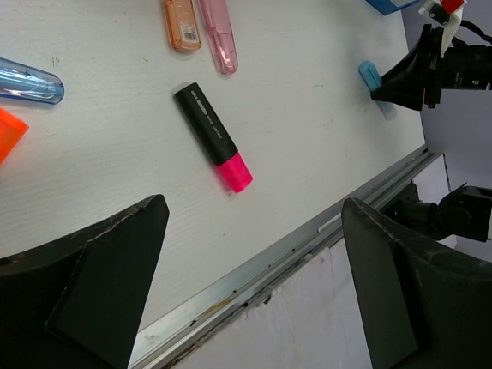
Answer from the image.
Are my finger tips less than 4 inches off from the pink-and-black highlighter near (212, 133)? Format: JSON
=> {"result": false}
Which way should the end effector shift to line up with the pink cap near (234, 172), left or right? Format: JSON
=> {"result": "left"}
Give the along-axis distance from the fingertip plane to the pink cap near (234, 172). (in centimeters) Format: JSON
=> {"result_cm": 11.0}
